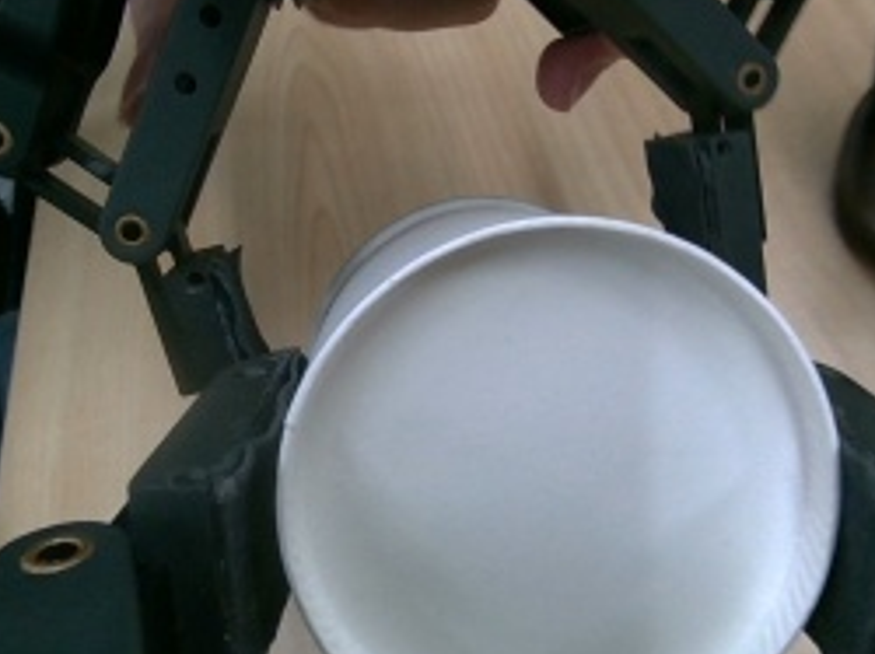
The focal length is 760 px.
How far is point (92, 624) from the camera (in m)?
0.057
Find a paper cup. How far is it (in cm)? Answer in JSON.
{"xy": [558, 505], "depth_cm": 7.8}
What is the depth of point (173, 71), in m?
0.111
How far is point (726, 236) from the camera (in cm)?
13.1
